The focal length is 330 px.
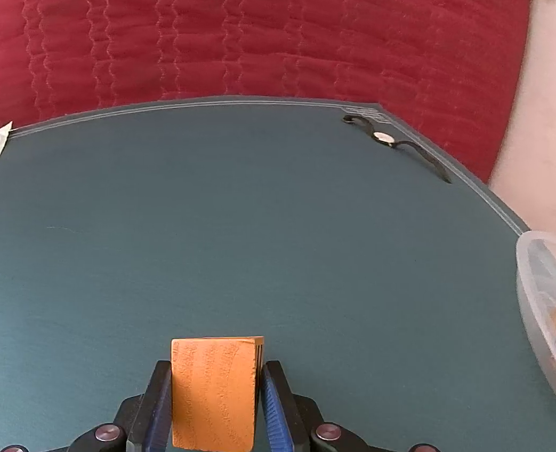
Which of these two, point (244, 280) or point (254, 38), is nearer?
point (244, 280)

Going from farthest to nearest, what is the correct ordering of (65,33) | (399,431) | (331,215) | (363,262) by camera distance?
1. (65,33)
2. (331,215)
3. (363,262)
4. (399,431)

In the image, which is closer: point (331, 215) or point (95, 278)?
point (95, 278)

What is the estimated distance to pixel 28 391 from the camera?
0.364ft

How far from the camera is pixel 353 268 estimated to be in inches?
8.59

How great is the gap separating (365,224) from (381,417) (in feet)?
0.513

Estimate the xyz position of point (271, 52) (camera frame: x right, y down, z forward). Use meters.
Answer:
(0.000, -0.283, 0.482)

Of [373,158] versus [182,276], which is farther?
[373,158]

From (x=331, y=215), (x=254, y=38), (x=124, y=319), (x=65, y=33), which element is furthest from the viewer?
(x=254, y=38)

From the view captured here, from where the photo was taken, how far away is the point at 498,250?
27.9cm

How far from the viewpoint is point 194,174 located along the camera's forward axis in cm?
28.7

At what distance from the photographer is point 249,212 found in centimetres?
25.0

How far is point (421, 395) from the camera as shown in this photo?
149 millimetres

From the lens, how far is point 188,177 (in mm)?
282

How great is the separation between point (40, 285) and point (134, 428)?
14.7cm

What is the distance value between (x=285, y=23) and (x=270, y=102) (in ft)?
0.471

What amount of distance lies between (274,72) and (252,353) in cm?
49.9

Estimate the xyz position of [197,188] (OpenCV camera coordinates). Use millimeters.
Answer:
(-66, -33, 269)

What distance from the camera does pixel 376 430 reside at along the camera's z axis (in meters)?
0.131

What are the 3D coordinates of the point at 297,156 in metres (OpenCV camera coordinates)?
(0.022, -0.074, 0.344)

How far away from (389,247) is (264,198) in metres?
0.107

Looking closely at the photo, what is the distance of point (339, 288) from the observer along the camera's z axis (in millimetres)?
201

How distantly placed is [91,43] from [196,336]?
453mm
